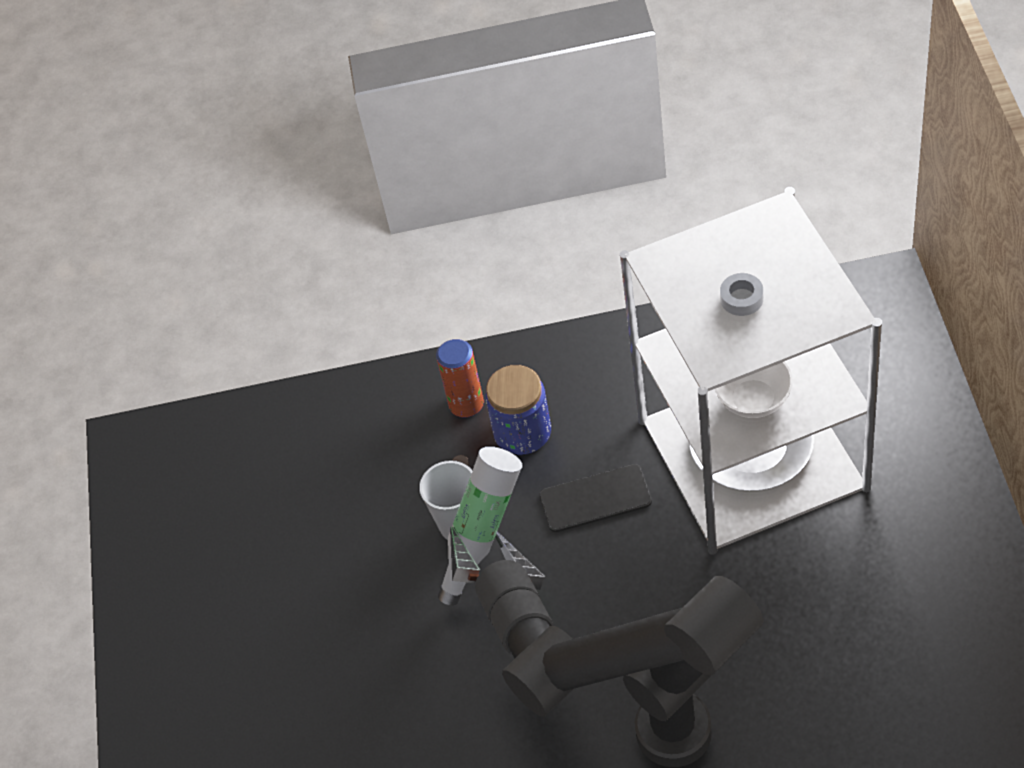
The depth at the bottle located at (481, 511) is two hundred fifty-one centimetres.
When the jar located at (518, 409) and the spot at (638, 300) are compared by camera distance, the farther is the spot at (638, 300).
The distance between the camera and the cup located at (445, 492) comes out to two hundred sixty-eight centimetres.
